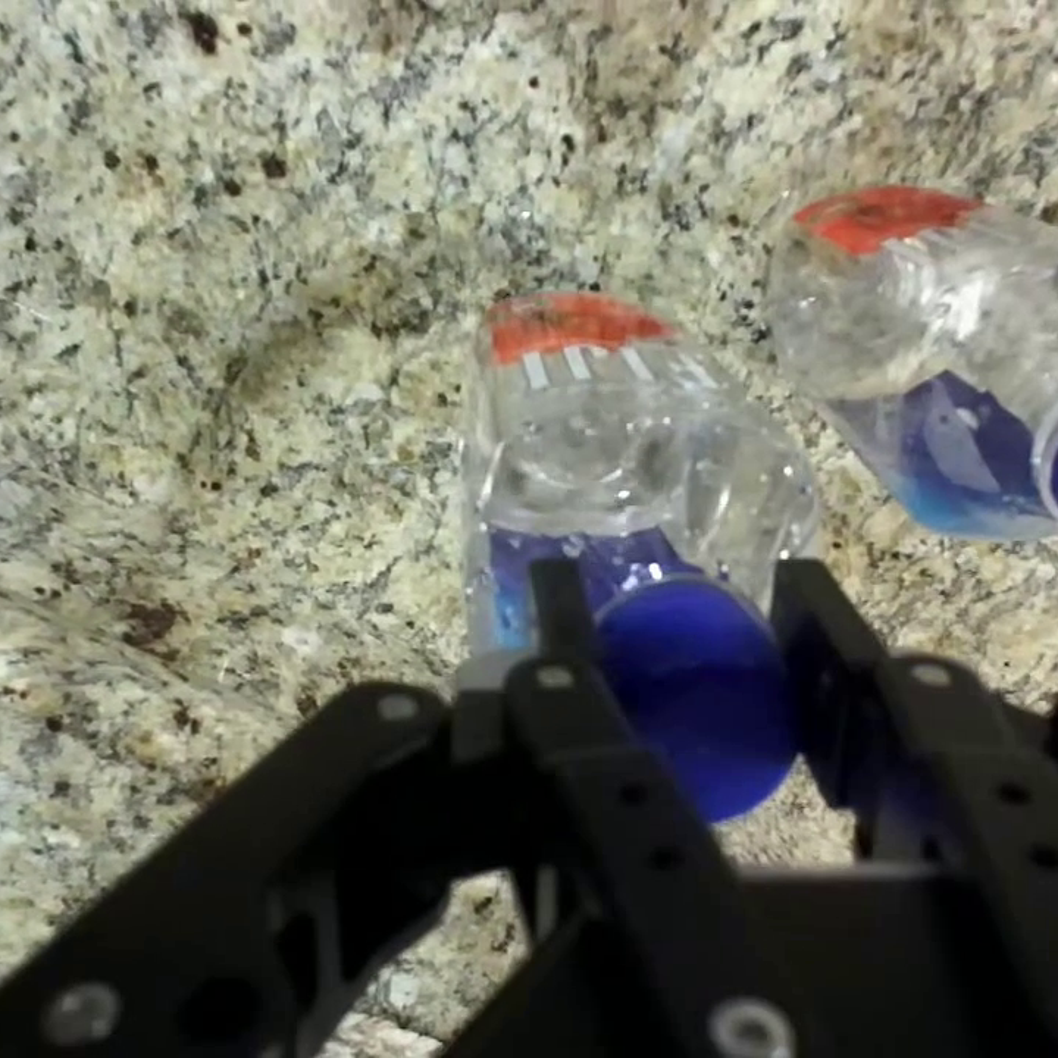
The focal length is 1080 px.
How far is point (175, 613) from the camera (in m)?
0.348
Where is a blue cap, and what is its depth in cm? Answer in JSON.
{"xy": [691, 651], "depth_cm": 15.2}
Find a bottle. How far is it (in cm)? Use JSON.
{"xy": [985, 340], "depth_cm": 22.5}
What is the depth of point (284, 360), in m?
0.361
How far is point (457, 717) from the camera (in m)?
0.127
